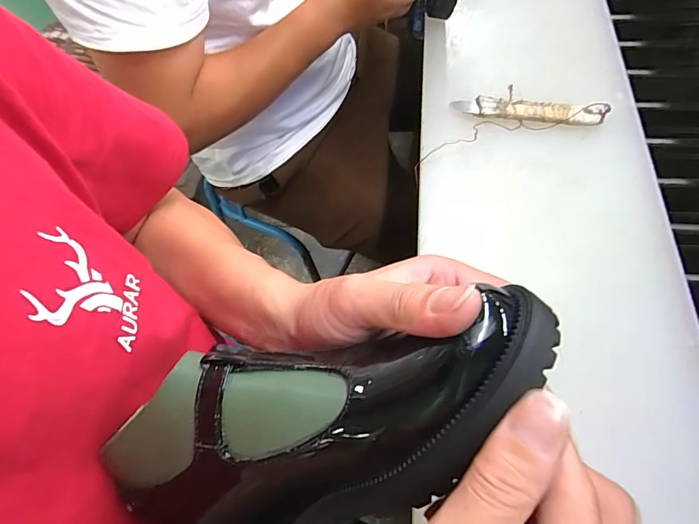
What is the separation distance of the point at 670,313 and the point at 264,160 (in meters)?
0.535

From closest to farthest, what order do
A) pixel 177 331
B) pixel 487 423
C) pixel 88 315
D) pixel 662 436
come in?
pixel 487 423, pixel 88 315, pixel 177 331, pixel 662 436

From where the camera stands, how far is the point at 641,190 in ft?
1.383

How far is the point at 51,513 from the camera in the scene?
199 millimetres

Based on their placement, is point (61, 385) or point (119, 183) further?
point (119, 183)

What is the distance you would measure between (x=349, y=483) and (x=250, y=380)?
67 mm

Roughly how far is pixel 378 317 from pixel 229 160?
520mm

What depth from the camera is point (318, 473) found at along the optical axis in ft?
0.656

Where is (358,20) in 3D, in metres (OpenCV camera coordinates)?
(0.011, -0.293, 0.510)

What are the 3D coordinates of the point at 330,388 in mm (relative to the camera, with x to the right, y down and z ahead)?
(-9, 59, 195)

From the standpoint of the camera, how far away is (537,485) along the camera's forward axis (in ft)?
0.468

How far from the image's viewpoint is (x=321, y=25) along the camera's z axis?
486 mm

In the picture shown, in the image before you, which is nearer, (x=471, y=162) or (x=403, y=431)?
(x=403, y=431)

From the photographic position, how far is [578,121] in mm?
466

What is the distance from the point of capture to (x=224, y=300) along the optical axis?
0.302m

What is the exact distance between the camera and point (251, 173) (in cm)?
65.6

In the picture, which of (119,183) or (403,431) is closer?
(403,431)

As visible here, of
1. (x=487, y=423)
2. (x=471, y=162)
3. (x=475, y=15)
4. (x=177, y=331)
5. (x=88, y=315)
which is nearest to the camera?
(x=487, y=423)

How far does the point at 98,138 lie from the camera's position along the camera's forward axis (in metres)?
0.273

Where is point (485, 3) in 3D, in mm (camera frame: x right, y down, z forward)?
(191, -362, 587)

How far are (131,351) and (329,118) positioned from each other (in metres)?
0.522

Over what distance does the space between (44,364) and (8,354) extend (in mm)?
16

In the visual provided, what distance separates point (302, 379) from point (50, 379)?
116 millimetres
